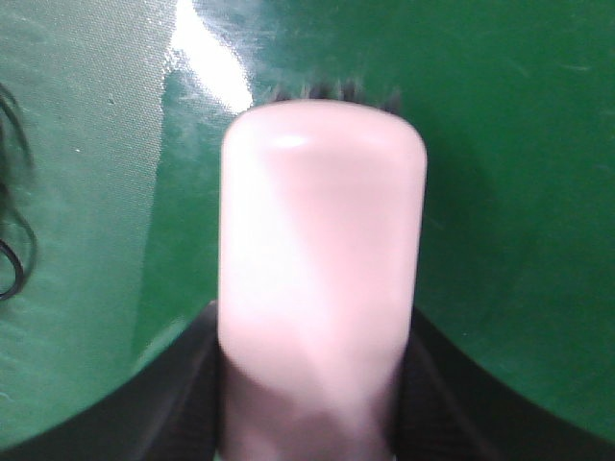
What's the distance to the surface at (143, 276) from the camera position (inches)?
Approx. 9.5 inches

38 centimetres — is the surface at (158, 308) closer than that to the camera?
Yep

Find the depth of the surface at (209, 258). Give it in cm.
Approx. 23.5 centimetres

